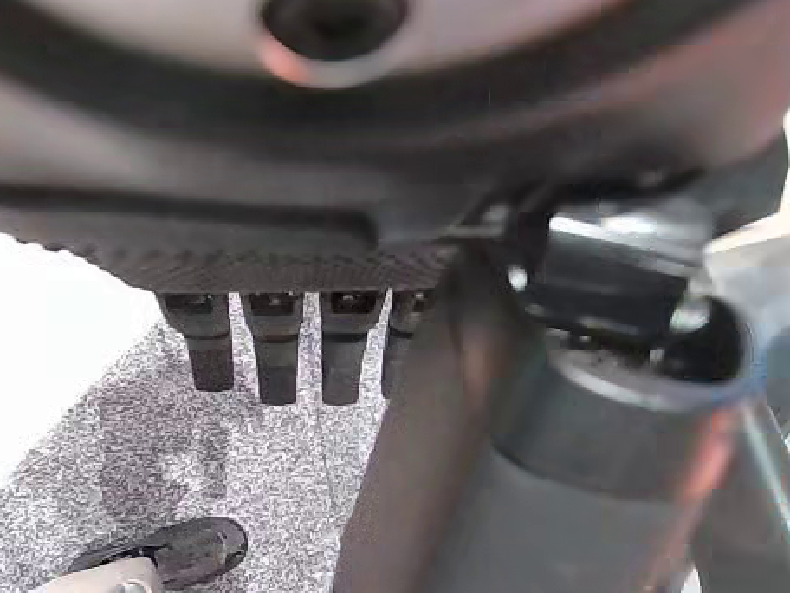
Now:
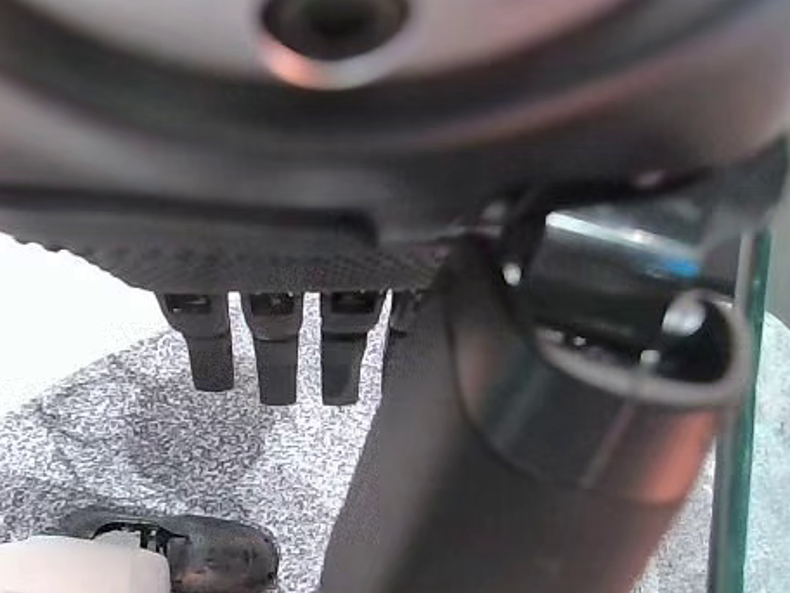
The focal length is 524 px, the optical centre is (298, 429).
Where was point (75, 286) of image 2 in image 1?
out of view
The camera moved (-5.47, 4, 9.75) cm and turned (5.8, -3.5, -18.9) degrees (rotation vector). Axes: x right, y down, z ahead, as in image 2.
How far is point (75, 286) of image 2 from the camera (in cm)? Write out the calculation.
Match in image 1: out of view, so can't triangulate
Estimated depth ~ 48.0 cm
